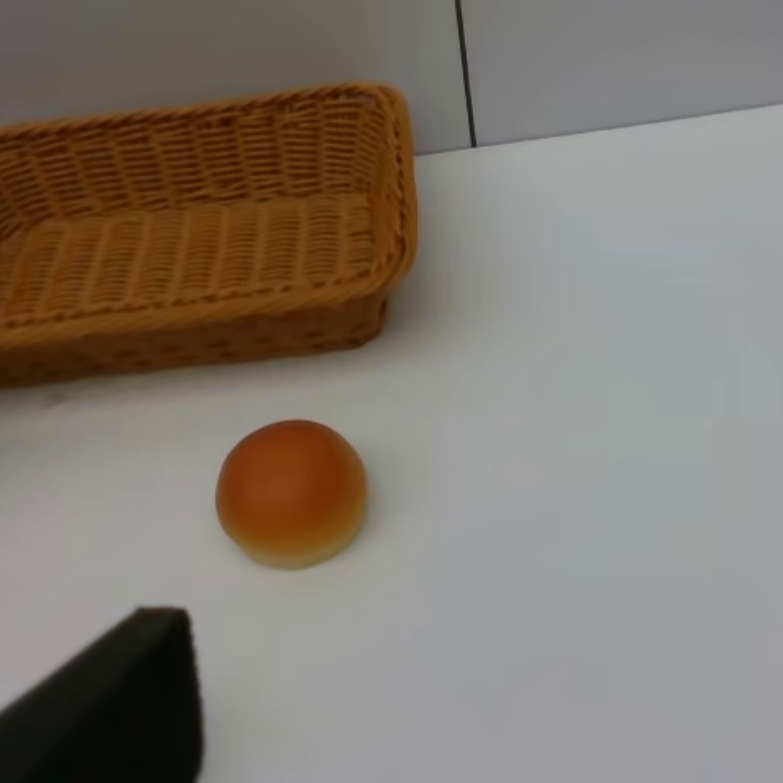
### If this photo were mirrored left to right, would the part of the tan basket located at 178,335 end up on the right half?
Yes

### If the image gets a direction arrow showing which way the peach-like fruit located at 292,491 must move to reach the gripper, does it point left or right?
Right

